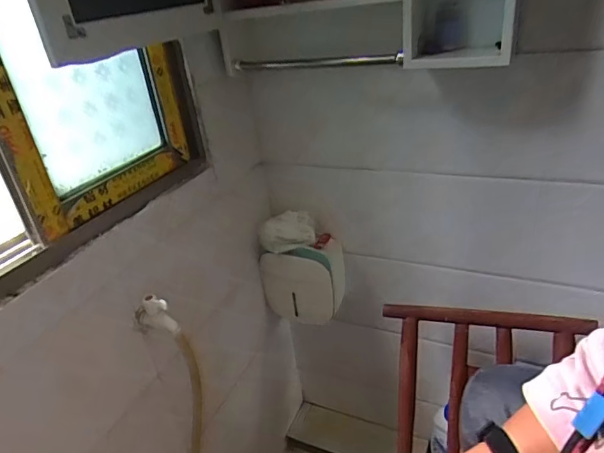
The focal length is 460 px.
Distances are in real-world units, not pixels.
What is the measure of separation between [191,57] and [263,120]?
241 mm

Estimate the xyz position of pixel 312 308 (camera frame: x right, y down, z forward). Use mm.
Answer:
(27, 211, 1184)

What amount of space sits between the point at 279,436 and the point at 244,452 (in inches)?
6.01

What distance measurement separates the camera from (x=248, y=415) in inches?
48.98

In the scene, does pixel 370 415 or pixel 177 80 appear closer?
pixel 177 80

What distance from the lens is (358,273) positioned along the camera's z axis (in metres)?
1.137

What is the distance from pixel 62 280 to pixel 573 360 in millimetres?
652

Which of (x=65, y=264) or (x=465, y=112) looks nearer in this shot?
(x=65, y=264)

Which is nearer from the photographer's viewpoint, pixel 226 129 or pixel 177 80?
pixel 177 80

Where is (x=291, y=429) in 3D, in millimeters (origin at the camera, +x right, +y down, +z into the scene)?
(-34, 661, 1497)

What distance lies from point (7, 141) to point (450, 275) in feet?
2.878

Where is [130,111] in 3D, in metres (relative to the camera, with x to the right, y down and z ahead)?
(-0.291, -0.196, 0.780)

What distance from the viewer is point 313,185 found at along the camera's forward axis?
3.689 ft

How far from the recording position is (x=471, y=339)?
3.734 ft

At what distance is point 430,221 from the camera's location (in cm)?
100.8

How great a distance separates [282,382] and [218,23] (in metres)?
0.989

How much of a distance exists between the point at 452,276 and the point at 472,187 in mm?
228

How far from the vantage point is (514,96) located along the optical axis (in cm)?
85.6

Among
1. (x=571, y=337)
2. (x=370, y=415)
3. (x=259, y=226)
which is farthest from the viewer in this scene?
(x=370, y=415)

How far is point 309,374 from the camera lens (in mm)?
1545

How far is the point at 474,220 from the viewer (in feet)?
3.156

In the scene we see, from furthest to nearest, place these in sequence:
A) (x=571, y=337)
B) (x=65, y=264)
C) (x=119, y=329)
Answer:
(x=571, y=337)
(x=119, y=329)
(x=65, y=264)

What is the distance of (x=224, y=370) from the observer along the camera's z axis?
112.7 centimetres
